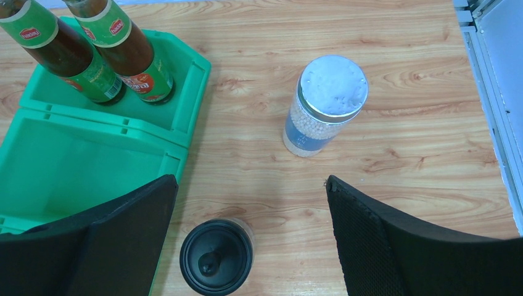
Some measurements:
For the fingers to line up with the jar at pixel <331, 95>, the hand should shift 6 centimeters right.
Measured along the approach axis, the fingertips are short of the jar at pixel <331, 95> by 9 centimeters.
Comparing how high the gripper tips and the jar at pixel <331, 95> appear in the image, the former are lower.
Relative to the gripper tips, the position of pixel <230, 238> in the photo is lower.
